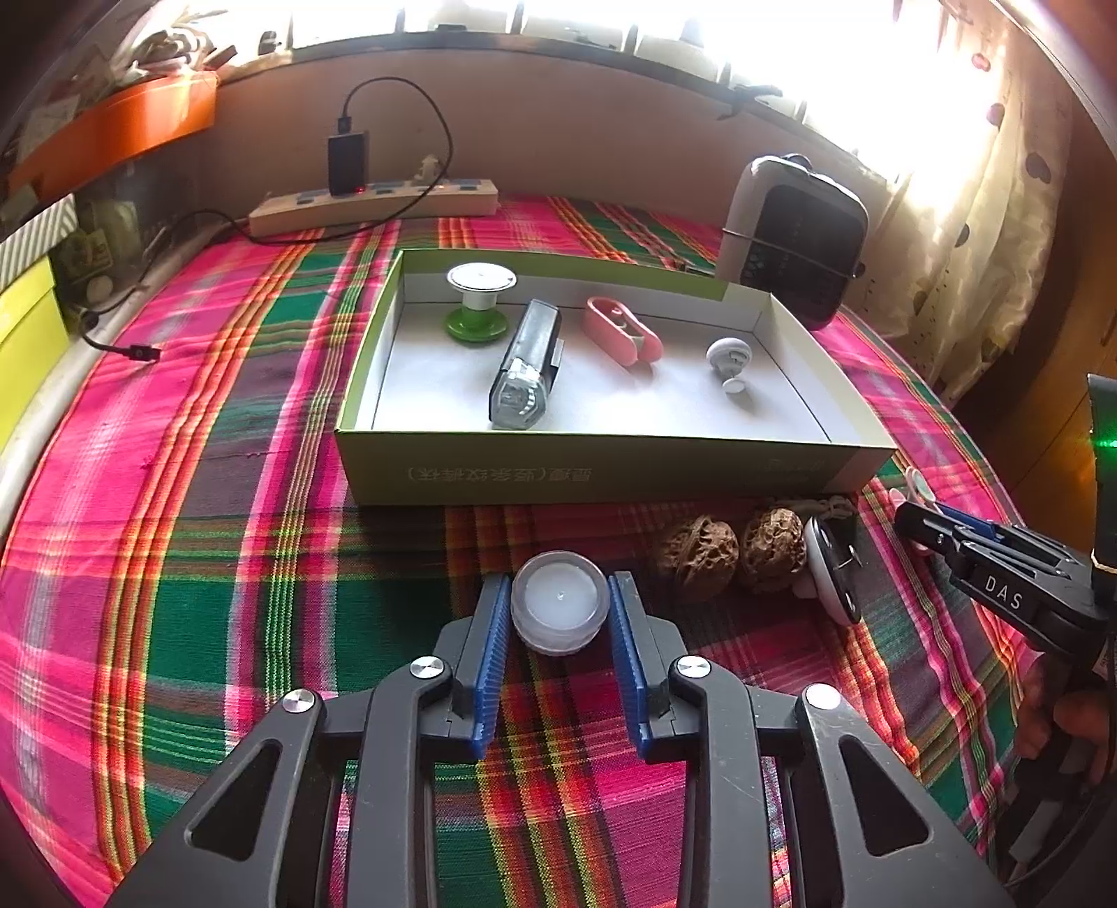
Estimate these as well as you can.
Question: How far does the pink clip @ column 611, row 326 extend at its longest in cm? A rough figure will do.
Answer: 5 centimeters.

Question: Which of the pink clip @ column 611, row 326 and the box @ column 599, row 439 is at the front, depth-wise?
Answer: The box.

